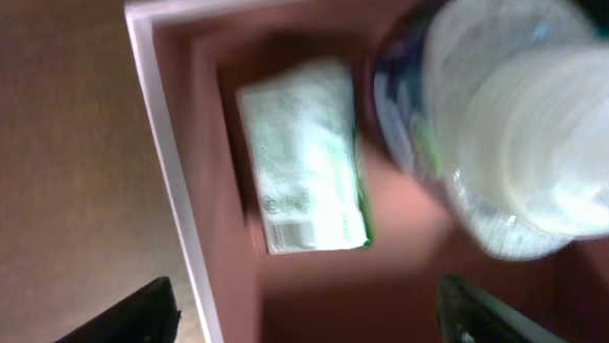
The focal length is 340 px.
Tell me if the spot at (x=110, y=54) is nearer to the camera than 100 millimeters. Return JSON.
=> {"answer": false}
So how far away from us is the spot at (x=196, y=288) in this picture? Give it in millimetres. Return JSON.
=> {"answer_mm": 132}
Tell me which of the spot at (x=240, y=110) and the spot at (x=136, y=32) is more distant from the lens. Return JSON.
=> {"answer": "spot at (x=240, y=110)"}
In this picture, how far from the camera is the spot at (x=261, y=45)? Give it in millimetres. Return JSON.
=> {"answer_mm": 187}
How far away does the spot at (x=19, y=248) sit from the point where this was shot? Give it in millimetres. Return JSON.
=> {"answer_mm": 224}
